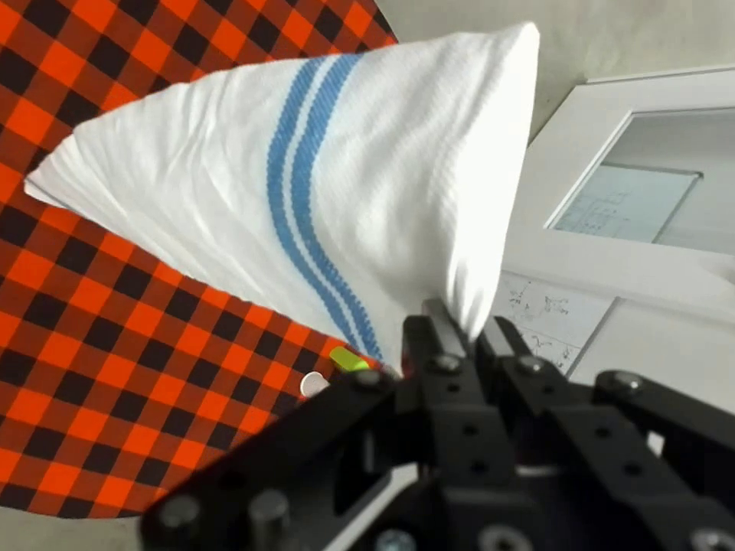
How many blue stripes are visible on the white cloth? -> Two blue stripes
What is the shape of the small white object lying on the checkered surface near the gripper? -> Round
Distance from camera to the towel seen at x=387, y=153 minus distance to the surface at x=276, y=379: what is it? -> approx. -75.5 cm
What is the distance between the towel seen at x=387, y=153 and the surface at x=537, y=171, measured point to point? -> approx. 155.0 cm
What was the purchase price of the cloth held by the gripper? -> The purchase price of the cloth cannot be determined from the photo.
